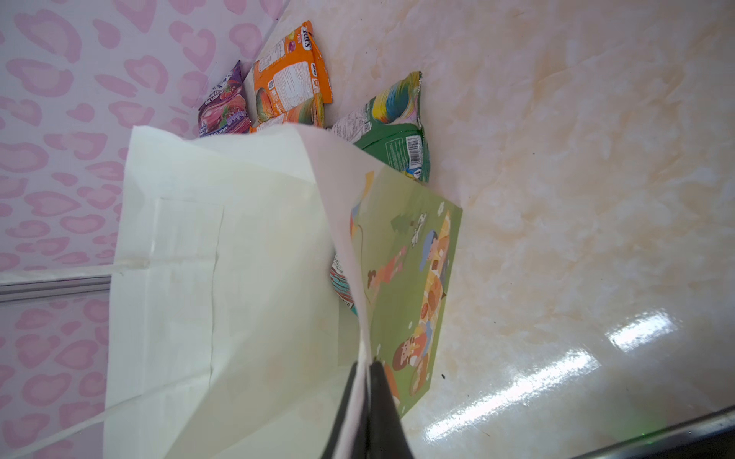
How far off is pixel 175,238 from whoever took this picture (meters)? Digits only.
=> 0.155
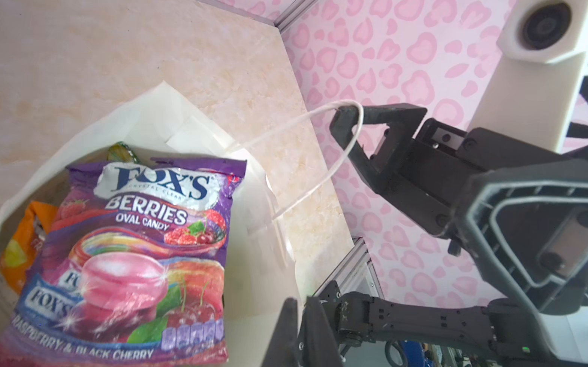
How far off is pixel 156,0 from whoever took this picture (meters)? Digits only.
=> 0.484
